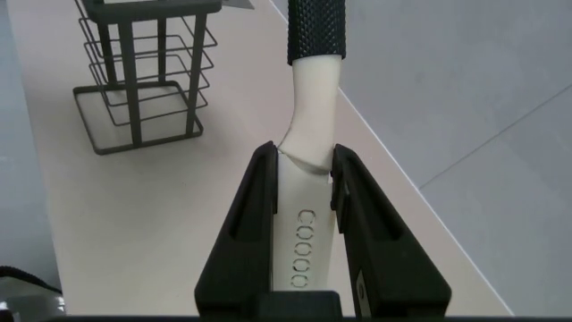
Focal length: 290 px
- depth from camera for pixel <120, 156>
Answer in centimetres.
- 36.8 centimetres
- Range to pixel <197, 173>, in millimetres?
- 389 millimetres
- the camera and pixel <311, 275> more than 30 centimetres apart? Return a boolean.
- false
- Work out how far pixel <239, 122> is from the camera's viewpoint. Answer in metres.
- 0.462 metres
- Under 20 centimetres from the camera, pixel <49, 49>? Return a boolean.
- false
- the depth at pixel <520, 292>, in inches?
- 18.8 inches
